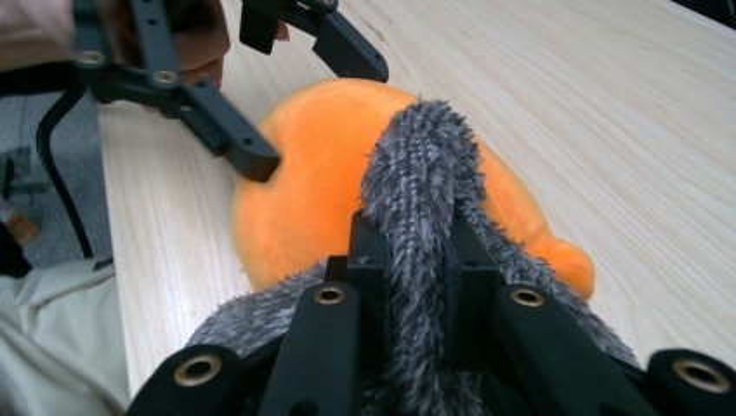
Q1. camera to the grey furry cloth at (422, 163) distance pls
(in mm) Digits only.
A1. 94

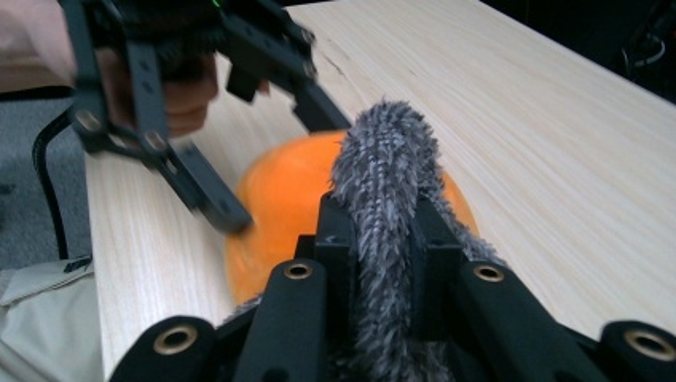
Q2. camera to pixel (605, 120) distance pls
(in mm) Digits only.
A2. 373

